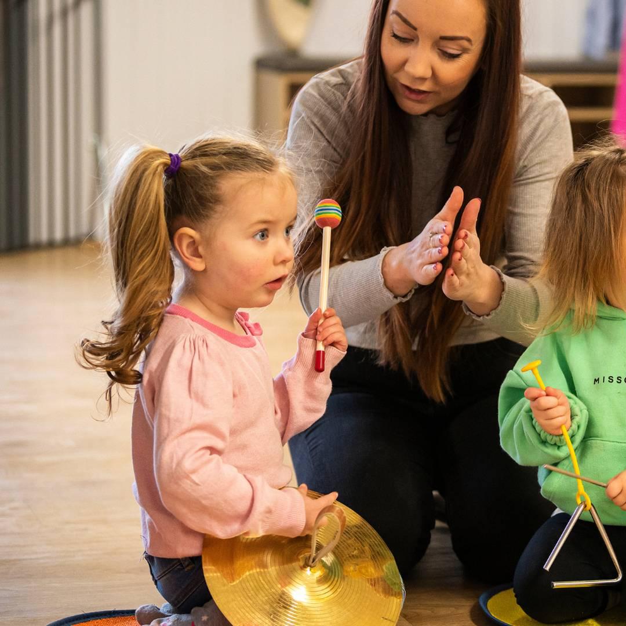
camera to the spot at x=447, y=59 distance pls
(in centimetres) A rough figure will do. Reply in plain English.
233 cm.
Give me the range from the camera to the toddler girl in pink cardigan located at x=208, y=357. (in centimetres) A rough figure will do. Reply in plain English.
The toddler girl in pink cardigan located at x=208, y=357 sits about 205 cm away.
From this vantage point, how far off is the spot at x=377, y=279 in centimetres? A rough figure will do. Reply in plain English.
Its depth is about 229 cm.
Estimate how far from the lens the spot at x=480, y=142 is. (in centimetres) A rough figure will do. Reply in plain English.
About 241 cm from the camera.
